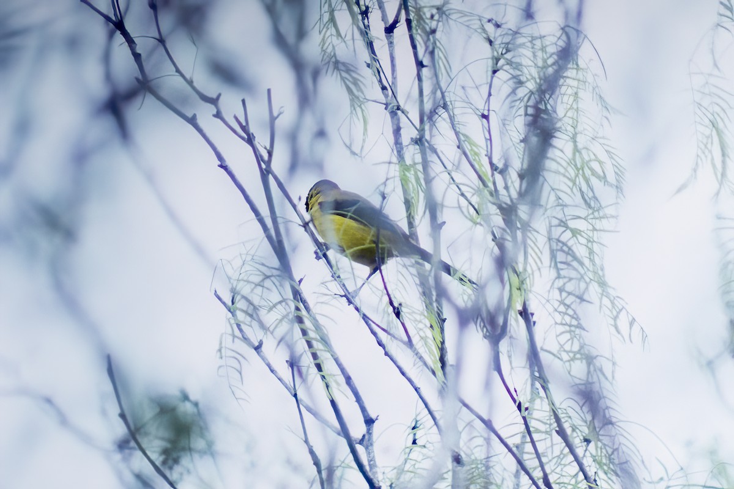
(1) What would the small bird perched located at (363, 230) measure tip to tip?
Solution: The span of the small bird perched located at (363, 230) along its longest direction is 12.0cm.
(2) Checking: how far is the small bird perched located at (363, 230) from my camera right now?
Solution: Looking through the camera, the small bird perched located at (363, 230) is about 61.9cm away.
